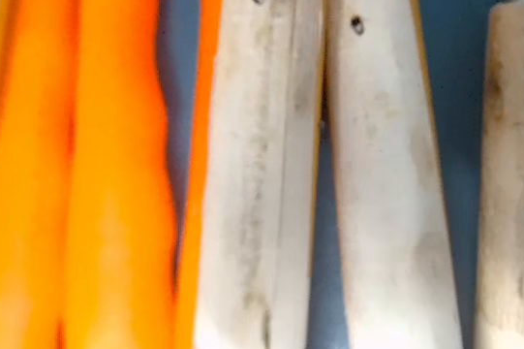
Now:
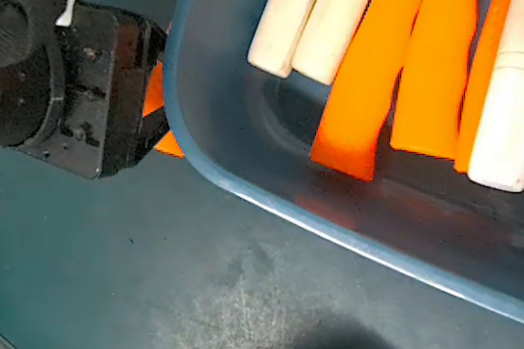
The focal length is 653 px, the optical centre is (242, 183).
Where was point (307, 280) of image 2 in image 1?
out of view
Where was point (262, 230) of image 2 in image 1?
out of view
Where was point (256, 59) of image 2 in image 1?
out of view
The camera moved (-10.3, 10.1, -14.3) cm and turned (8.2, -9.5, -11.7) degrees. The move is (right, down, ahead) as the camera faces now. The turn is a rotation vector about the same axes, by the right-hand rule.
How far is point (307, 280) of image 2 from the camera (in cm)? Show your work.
In image 1: out of view, so can't triangulate
Depth ≈ 34.4 cm
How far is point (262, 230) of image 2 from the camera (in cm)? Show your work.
In image 1: out of view, so can't triangulate
Depth ≈ 35.5 cm
